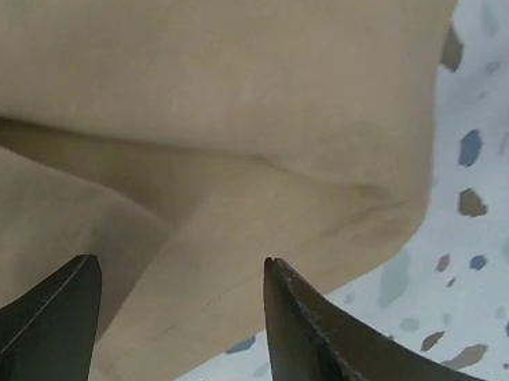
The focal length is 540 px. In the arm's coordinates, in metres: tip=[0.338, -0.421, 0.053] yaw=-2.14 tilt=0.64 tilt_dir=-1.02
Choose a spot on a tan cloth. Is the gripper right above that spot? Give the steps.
Tan cloth: at (211, 21)
Where the gripper would land: (166, 245)
Offset right in the image: about 0.014 m
Offset up in the image: about 0.065 m
Image right, in the arm's axes = (cos(yaw), sin(yaw)) = (cos(-2.14), sin(-2.14)) = (-0.539, -0.842)
Image up, in the arm's axes = (-sin(yaw), cos(yaw)) = (0.842, -0.539)
Move = offset right * image right + offset up * image up = 0.014 * (-0.539, -0.842) + 0.065 * (0.842, -0.539) = (0.047, -0.047) m
Goal = tip + move = (0.338, -0.421) + (0.047, -0.047) = (0.385, -0.468) m
Distance to move = sqrt(0.047^2 + (-0.047)^2) = 0.066 m
Lined up (within 0.02 m)? 0.066 >= 0.02, so no
